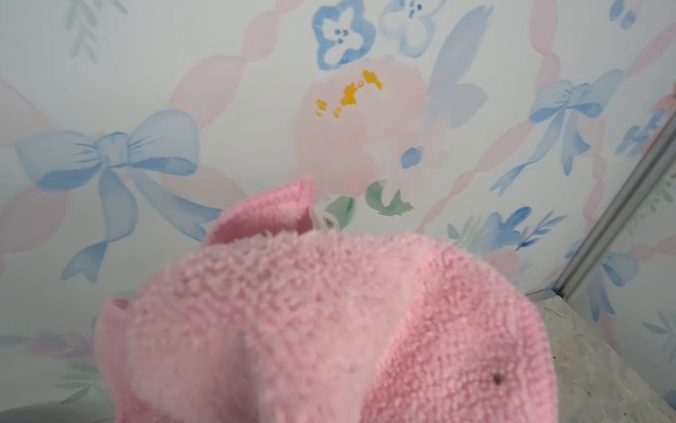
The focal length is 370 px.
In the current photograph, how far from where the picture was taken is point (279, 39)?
0.333 m

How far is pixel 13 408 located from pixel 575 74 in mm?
816

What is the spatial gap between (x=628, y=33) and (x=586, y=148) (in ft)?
0.503

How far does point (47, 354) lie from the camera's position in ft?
1.323

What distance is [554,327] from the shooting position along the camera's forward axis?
726mm

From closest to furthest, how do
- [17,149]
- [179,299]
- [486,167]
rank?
[179,299]
[17,149]
[486,167]

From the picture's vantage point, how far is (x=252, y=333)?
6.3 cm

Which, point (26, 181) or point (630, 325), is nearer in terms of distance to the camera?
point (26, 181)

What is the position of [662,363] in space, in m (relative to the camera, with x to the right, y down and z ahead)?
(0.601, 0.267, 0.687)

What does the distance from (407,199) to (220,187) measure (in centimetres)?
25.1

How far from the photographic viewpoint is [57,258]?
0.349 m

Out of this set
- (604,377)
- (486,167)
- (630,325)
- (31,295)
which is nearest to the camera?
(31,295)

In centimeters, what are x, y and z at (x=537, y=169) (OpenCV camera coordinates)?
(29.9, -5.5, 57.6)

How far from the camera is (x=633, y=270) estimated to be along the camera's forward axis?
72.3 cm

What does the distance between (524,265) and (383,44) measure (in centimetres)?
54.4

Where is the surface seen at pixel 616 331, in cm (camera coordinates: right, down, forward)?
(56.7, 23.3, 75.8)

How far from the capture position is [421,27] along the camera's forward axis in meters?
0.381

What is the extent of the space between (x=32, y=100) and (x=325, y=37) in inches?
9.57

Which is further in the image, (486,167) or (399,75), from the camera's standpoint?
(486,167)

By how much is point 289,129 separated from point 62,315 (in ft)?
1.039

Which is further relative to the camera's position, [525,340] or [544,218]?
[544,218]

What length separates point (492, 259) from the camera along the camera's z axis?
674mm

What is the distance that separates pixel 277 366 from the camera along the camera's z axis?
6.1cm
